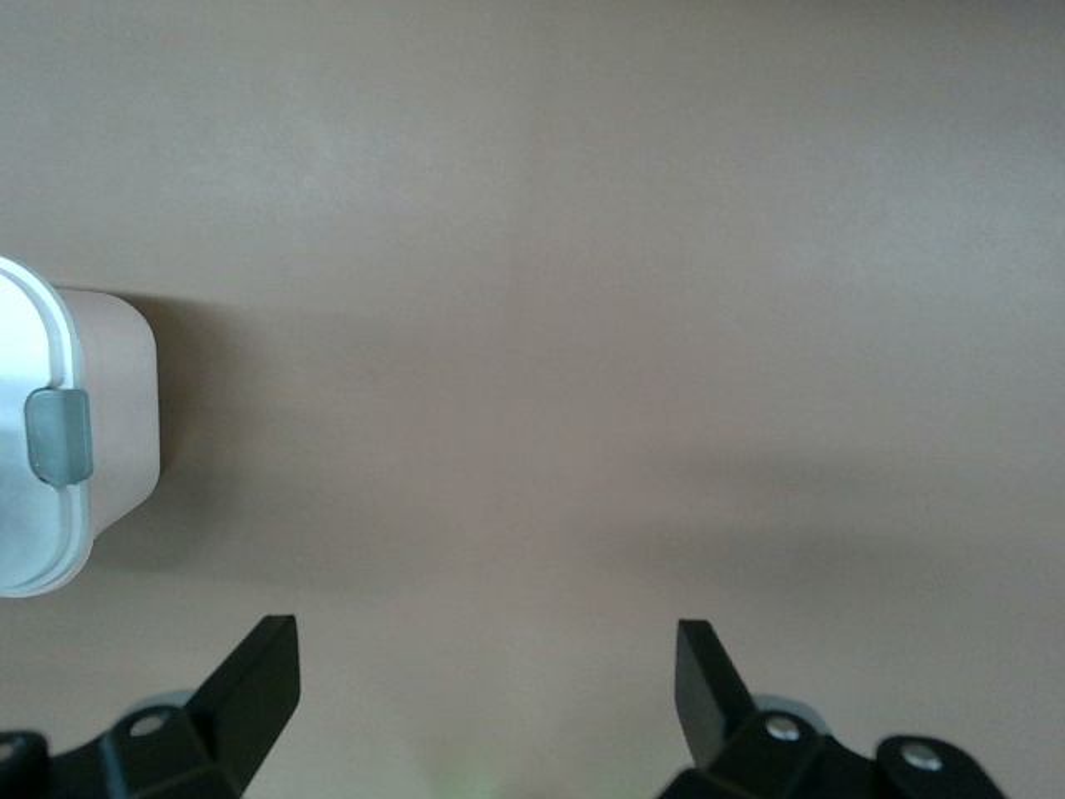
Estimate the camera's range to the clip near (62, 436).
About 41.9 cm from the camera.
